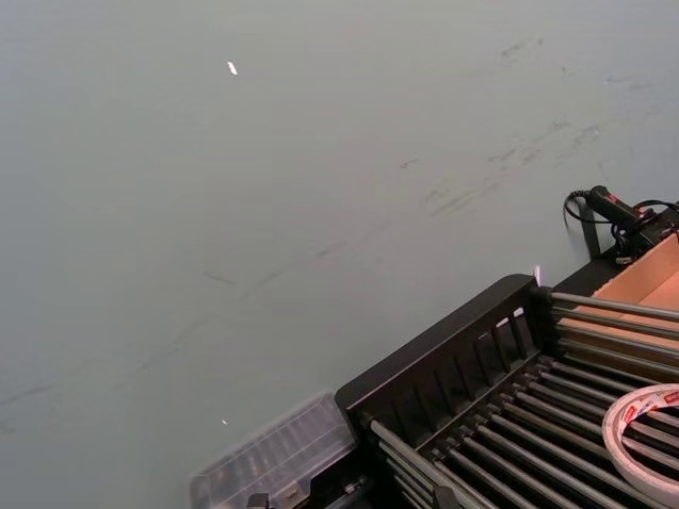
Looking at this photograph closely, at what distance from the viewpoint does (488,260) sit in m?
0.504

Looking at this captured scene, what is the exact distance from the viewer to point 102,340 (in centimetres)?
36.6

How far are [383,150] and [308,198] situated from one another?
0.093 m

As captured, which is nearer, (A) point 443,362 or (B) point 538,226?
(A) point 443,362

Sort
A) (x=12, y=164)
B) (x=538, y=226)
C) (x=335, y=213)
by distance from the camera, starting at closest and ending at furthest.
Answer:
(x=12, y=164) → (x=335, y=213) → (x=538, y=226)

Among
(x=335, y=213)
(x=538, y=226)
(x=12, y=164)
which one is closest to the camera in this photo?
(x=12, y=164)

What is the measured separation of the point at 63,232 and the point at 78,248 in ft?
0.055

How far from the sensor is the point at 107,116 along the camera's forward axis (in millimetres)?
340

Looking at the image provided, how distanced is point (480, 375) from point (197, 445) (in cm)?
28.3

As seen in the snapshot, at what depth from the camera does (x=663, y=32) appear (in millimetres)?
559

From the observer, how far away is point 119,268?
36.1cm

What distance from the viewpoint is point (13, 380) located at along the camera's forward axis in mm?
350

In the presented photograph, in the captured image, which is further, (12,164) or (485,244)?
(485,244)

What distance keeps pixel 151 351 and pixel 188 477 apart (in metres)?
0.136

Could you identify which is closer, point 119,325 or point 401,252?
point 119,325

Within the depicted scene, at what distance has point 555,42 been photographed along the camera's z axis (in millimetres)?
495

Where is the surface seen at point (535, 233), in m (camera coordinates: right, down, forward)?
(0.247, -0.026, 0.529)

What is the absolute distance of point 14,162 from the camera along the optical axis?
325 mm

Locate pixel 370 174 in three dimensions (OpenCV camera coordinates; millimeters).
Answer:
(31, -82, 429)

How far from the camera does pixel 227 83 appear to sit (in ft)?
1.197

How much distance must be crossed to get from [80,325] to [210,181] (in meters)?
0.165

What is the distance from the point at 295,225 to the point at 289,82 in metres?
0.131

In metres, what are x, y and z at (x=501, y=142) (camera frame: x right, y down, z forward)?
(0.188, -0.131, 0.487)
